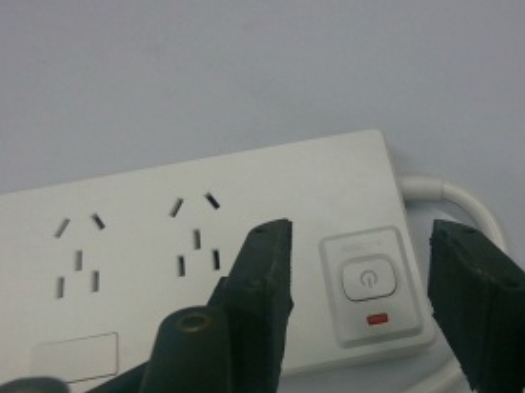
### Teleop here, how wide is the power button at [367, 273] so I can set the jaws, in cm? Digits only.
1.8

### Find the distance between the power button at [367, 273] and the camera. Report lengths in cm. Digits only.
14.3

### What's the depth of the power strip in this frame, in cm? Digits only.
15.2

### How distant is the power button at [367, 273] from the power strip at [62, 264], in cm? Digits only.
11.2

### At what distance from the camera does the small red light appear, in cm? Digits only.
13.7

